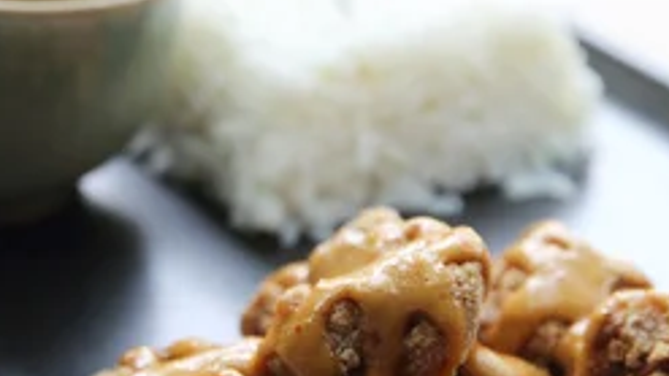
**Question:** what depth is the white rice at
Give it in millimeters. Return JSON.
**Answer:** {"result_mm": 734}

